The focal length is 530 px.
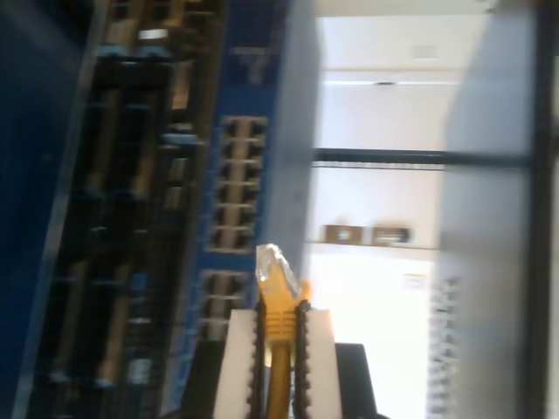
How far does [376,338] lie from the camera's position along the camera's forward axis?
2.70m

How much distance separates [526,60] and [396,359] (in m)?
2.54

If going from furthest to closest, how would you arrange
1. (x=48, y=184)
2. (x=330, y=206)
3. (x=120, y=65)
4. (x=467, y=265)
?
1. (x=330, y=206)
2. (x=48, y=184)
3. (x=467, y=265)
4. (x=120, y=65)

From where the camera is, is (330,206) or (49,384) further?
(330,206)

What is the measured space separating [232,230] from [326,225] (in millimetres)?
2452

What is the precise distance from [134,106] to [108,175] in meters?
0.05

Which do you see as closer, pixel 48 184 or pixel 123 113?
pixel 123 113

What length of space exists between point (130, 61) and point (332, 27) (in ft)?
7.91

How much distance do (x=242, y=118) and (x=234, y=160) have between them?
0.03 meters

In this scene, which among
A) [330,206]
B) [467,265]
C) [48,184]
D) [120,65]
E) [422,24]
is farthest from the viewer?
[330,206]

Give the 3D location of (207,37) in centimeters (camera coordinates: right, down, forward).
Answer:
(-4.9, -10.6, 33.2)

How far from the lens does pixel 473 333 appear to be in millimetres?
404

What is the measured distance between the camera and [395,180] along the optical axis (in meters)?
2.71

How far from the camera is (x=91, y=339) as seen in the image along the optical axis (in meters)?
0.32

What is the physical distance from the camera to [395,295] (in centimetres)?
269.0

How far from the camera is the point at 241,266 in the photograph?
32.6cm

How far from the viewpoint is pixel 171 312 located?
31.7 cm

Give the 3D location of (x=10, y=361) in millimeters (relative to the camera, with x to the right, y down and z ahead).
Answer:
(-258, 145, 502)

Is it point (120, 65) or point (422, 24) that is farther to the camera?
point (422, 24)

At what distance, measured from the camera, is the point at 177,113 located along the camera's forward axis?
33.5 centimetres

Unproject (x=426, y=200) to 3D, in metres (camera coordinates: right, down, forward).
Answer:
(0.707, -0.036, 2.682)

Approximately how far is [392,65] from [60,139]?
2.30m

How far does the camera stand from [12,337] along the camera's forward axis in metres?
0.50
